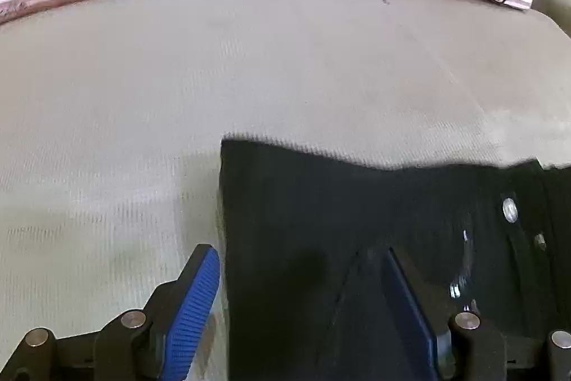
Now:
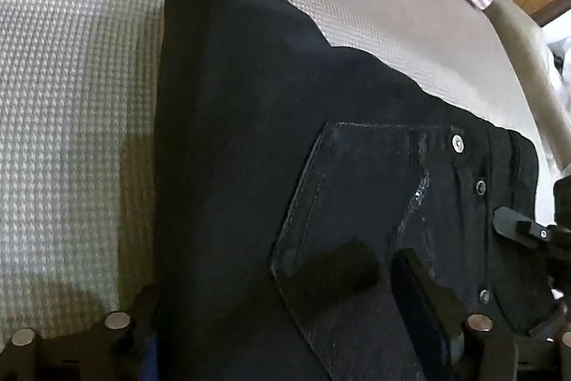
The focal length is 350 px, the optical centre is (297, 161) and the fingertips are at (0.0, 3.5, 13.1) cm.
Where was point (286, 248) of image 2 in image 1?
[329, 349]
